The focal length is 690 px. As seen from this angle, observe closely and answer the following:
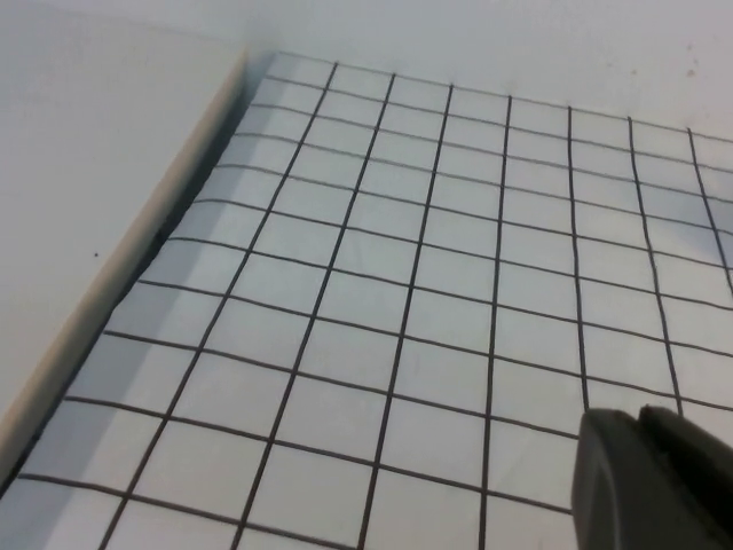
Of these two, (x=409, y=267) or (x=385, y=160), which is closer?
(x=409, y=267)

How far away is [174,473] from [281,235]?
0.557ft

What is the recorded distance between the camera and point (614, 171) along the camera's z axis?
0.527 m

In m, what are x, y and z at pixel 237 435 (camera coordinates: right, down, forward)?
(-0.061, 0.072, 0.326)

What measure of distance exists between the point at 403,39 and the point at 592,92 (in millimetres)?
162

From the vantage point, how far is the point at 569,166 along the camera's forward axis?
0.524 meters

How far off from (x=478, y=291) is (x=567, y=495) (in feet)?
0.437

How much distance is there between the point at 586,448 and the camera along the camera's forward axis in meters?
0.111

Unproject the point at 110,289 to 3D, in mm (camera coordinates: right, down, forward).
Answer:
(-145, 4, 392)

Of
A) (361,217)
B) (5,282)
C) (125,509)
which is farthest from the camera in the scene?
(361,217)

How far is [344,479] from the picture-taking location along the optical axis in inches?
12.44

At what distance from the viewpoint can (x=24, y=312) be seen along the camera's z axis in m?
0.361

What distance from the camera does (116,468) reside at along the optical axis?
307 millimetres

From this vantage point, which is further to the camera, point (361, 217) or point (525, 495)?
point (361, 217)

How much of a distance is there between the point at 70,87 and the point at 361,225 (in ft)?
0.819

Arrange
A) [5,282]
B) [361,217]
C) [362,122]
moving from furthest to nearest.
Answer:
[362,122] > [361,217] > [5,282]

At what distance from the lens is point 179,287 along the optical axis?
389 millimetres

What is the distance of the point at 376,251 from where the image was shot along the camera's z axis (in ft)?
1.414

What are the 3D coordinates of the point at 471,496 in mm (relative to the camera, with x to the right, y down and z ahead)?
(46, 98, 317)

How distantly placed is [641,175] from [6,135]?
0.450 m

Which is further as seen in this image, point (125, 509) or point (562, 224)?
point (562, 224)

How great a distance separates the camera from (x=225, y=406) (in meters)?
0.337

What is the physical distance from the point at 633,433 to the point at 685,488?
0.014 meters
